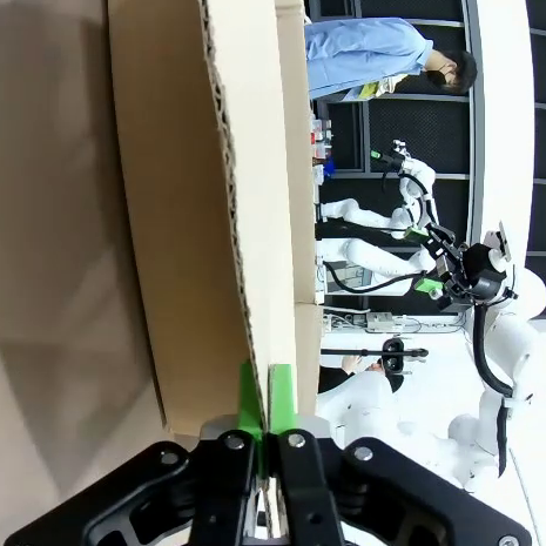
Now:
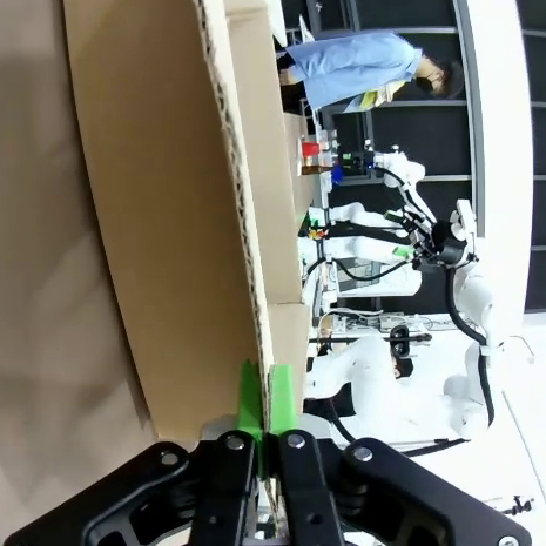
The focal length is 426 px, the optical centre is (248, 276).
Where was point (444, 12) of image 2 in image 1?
[450, 5]
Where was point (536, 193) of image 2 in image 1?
[535, 196]
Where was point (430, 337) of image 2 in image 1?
[426, 352]
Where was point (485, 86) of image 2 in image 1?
[489, 83]
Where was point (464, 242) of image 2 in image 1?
[503, 274]
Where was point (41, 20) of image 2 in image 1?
out of view
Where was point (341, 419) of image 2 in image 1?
hidden
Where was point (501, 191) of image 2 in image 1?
[500, 194]
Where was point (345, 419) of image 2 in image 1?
hidden
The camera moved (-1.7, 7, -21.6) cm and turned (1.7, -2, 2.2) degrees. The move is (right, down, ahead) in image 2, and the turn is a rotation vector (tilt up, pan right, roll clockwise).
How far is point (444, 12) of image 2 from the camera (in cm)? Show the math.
Same point in image 1: (450, 5)
Lens distortion: too large to triangulate
Depth ≈ 380.9 cm
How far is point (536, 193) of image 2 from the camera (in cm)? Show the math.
Same point in image 1: (535, 196)
Lens distortion: too large to triangulate
Depth ≈ 414.9 cm
